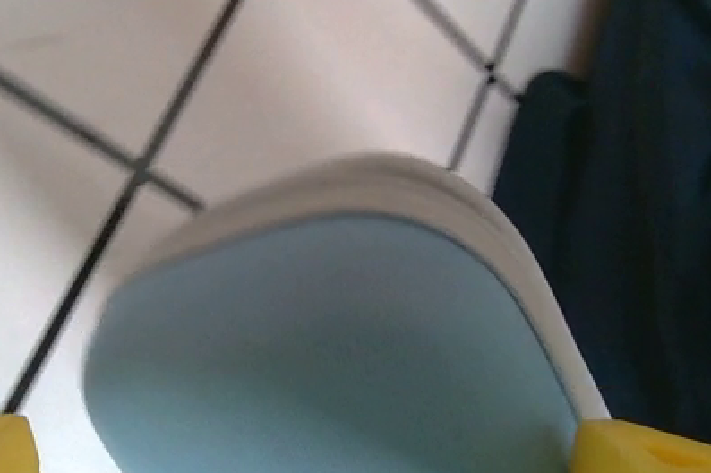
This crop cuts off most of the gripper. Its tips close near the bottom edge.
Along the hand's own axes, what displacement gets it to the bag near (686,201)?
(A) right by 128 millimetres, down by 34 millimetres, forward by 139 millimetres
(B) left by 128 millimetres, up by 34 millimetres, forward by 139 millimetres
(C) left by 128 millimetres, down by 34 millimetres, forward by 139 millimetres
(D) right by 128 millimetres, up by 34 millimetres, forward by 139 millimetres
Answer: A
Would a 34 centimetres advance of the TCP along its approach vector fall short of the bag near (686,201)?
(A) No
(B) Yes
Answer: A
